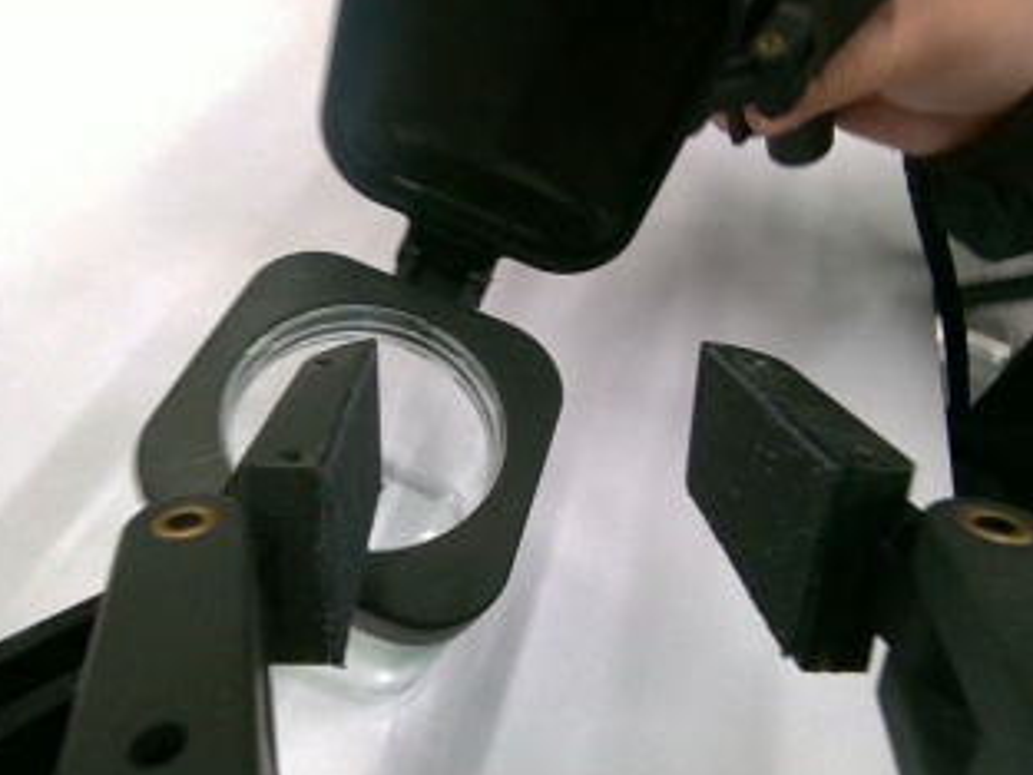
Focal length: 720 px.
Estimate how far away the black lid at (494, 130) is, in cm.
15.0
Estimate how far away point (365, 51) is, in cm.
14.3
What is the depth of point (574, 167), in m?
0.148
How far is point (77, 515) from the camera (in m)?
0.200
